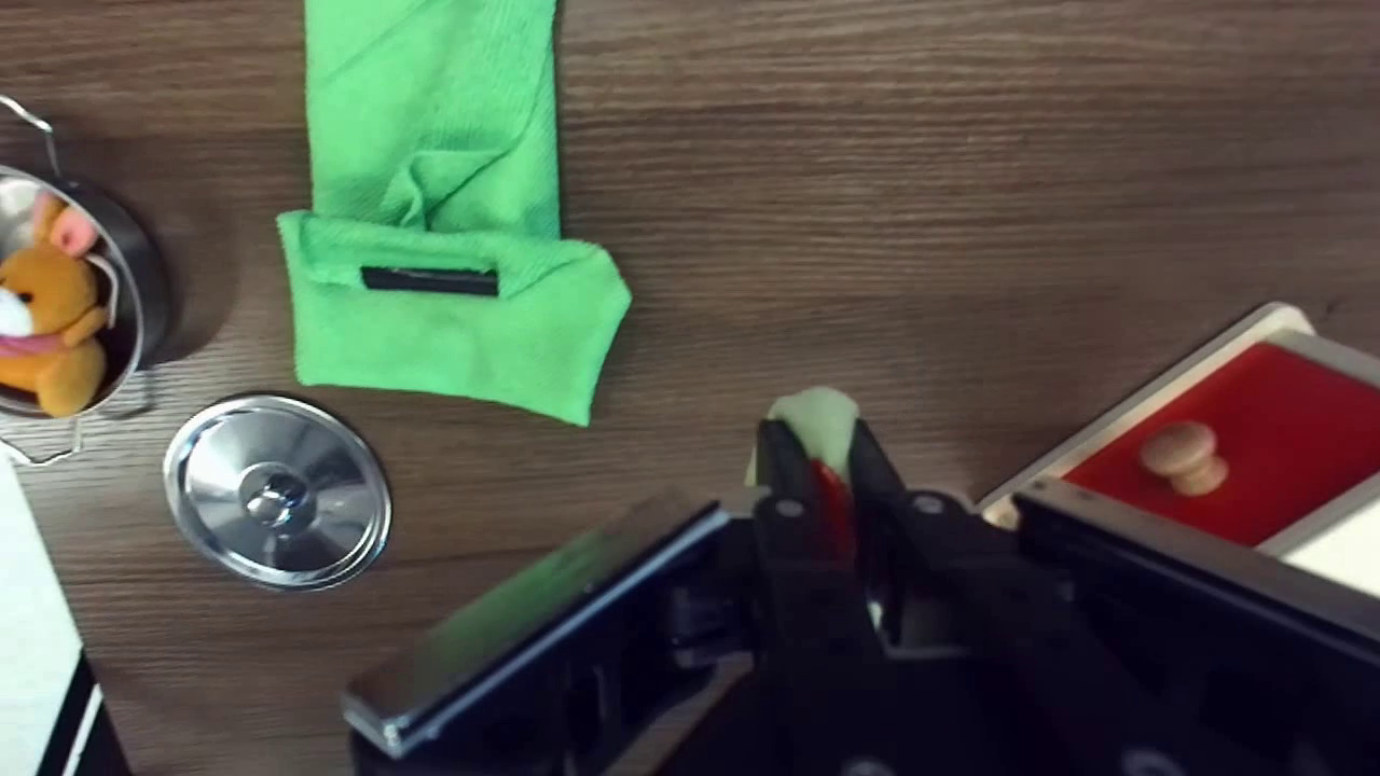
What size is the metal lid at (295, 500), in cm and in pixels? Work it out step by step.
Real span: about 9.9 cm
Edge pixels: (173, 439), (383, 544)
Span in pixels = sqrt((383 - 173)^2 + (544 - 439)^2) = 235 px
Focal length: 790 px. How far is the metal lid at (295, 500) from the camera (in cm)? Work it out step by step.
Distance from the camera = focal length * real span / span in pixels = 790 * 9.9 / 235 = 33.3 cm
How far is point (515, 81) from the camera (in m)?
0.282
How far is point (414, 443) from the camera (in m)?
0.343
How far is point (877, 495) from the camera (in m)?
0.135
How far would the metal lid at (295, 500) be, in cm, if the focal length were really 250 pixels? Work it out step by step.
Distance from the camera = focal length * real span / span in pixels = 250 * 9.9 / 235 = 10.5 cm
